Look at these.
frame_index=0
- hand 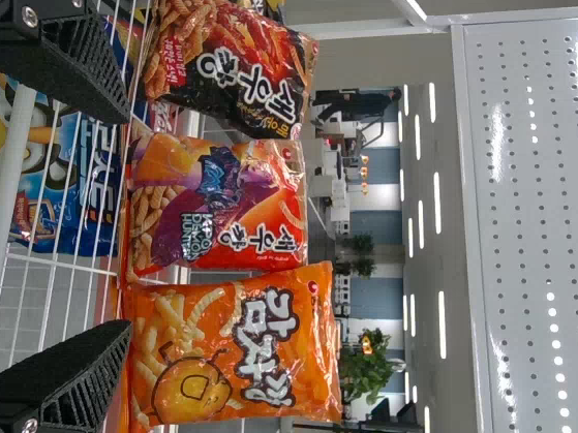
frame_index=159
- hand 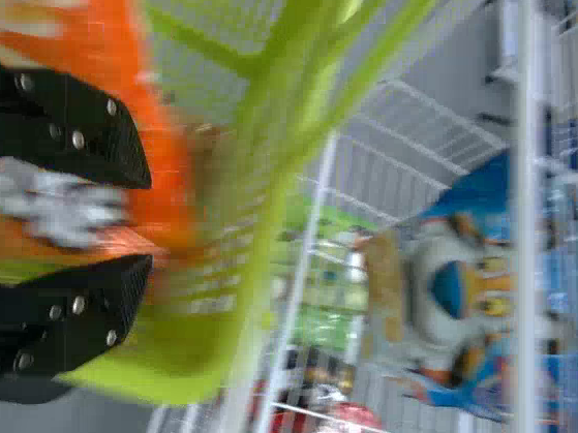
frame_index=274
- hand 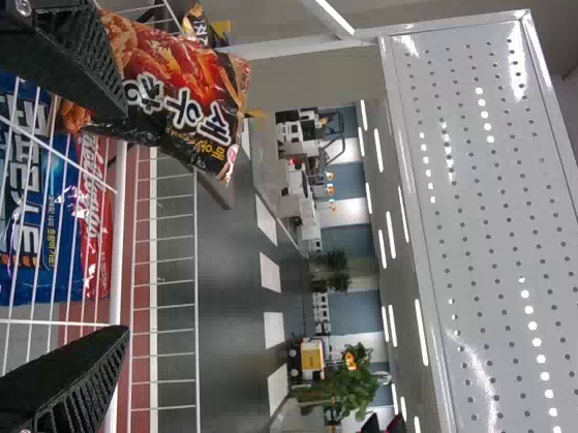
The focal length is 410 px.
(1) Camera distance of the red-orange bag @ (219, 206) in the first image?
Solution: The red-orange bag @ (219, 206) in the first image has a depth from the camera of 0.415 meters.
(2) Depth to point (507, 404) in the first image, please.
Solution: Measured from the camera, point (507, 404) in the first image is 0.405 meters away.
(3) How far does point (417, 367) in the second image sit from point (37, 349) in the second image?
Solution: The distance of point (37, 349) in the second image from point (417, 367) in the second image is about 0.343 meters.
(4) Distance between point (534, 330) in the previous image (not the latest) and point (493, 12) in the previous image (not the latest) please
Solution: Going straight from point (534, 330) in the previous image (not the latest) to point (493, 12) in the previous image (not the latest) covers 2.376 meters.
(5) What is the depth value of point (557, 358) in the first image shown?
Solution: Looking through the camera, point (557, 358) in the first image shown is about 0.408 meters away.
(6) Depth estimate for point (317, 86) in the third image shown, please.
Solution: The depth of point (317, 86) in the third image shown is 2.278 meters.
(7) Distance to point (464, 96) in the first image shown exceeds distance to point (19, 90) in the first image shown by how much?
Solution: The camera's distance to point (464, 96) in the first image shown is greater than its distance to point (19, 90) in the first image shown by 0.206 meters.
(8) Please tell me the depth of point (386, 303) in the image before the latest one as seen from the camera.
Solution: From where the picture was taken, point (386, 303) in the image before the latest one is about 0.425 meters away.
